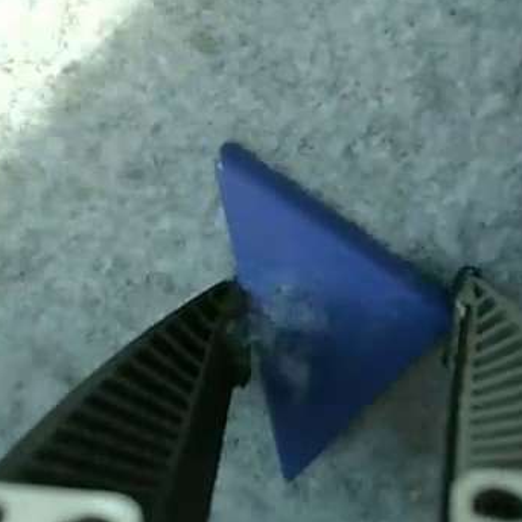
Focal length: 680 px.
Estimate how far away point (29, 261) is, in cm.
11.8
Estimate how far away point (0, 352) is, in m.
0.13
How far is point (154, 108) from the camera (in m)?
0.11
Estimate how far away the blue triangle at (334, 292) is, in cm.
11.5
